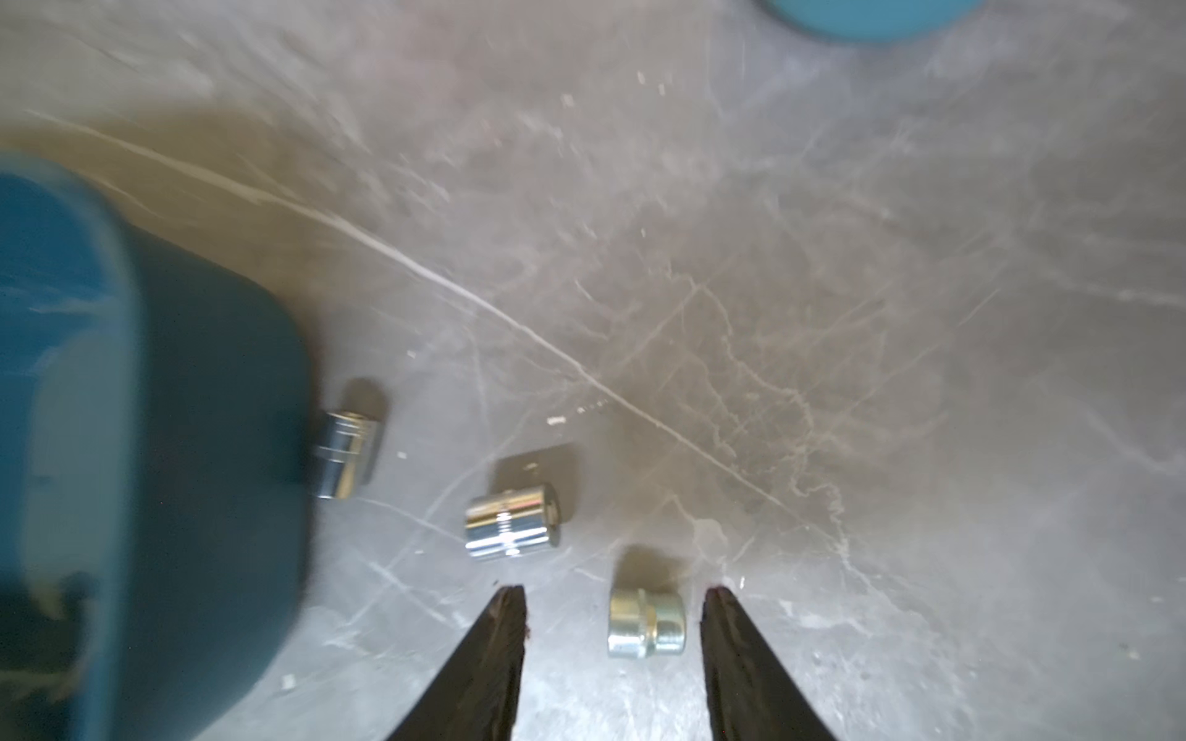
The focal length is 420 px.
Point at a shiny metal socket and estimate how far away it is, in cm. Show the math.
Position in the image: (648, 626)
Edge pixels: (608, 623), (685, 623)
Apparent size = 685 - 608 = 77 px
Real size ≈ 2.5 cm
Distance from the camera = focal length × real size / apparent size = 420 × 2.5 / 77 = 13.6 cm
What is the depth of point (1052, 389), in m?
0.136
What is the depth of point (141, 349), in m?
0.093
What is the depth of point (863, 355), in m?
0.143
